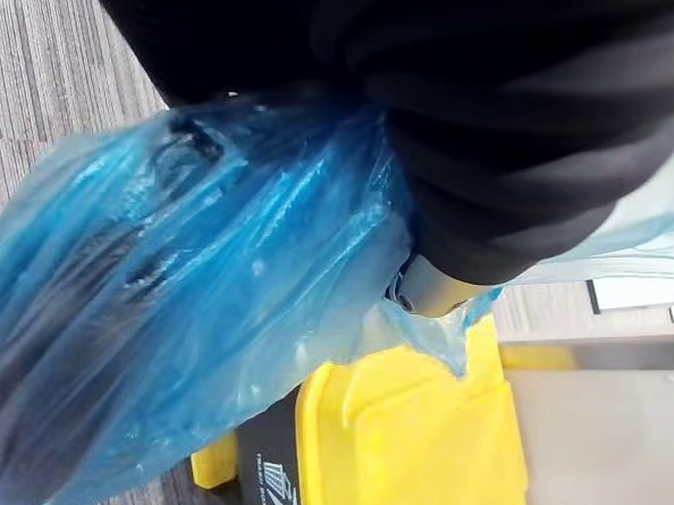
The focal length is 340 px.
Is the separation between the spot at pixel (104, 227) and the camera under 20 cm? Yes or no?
yes

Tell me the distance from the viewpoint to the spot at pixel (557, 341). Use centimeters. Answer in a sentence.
From where the picture was taken, the spot at pixel (557, 341) is about 44 cm away.

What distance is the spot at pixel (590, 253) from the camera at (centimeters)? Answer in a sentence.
The spot at pixel (590, 253) appears at a camera distance of 8 cm.

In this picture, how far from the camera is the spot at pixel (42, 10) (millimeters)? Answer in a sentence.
The spot at pixel (42, 10) appears at a camera distance of 591 mm.

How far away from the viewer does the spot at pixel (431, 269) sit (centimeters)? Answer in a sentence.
The spot at pixel (431, 269) is at a depth of 8 cm.

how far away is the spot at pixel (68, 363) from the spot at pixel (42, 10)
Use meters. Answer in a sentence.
The distance of the spot at pixel (42, 10) from the spot at pixel (68, 363) is about 0.78 m.

